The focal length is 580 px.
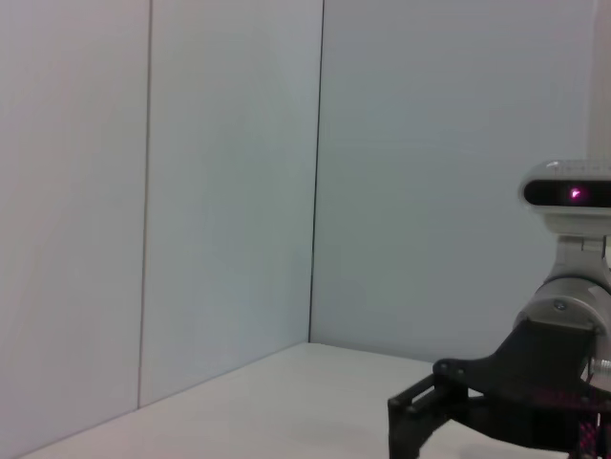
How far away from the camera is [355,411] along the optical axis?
639 mm

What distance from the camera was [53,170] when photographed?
0.495 meters

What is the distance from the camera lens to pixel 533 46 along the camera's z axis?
78.9 centimetres

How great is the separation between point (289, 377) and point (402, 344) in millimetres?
218

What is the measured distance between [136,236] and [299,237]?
0.347m

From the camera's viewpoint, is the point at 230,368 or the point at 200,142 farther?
the point at 230,368

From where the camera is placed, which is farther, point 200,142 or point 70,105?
point 200,142

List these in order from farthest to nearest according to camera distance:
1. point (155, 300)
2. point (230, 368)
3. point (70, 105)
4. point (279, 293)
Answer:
point (279, 293) > point (230, 368) > point (155, 300) > point (70, 105)

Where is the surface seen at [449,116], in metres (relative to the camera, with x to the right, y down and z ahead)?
(0.216, -0.167, 0.840)

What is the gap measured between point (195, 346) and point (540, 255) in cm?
47.6

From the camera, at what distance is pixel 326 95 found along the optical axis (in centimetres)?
92.0

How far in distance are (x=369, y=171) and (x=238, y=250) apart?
26.7cm

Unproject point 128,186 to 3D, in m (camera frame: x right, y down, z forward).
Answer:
(-0.167, -0.045, 0.569)

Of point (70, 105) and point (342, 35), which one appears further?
point (342, 35)

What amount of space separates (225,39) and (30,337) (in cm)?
39.7

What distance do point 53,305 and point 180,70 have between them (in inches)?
10.93

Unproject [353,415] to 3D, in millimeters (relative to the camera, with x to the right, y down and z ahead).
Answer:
(58, 196, 625)

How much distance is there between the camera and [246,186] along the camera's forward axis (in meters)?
0.750

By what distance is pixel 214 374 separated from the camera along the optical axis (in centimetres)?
72.2

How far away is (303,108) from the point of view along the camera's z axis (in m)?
0.869

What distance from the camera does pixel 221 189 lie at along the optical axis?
0.700 metres

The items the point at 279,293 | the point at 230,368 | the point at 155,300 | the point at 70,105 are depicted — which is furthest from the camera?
the point at 279,293

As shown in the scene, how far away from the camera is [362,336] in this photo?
911 mm
